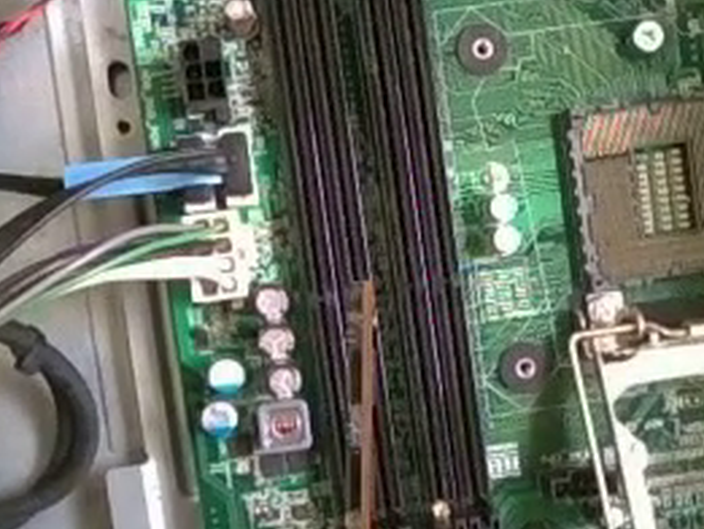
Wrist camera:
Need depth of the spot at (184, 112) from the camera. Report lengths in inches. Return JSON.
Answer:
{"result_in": 9.7}
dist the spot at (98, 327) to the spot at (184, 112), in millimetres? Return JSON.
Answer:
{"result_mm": 57}
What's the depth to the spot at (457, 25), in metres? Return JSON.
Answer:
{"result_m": 0.254}
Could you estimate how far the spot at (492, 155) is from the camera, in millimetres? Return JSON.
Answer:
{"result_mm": 254}
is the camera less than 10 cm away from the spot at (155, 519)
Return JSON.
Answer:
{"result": false}
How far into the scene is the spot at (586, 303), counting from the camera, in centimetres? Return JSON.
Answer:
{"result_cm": 25.4}
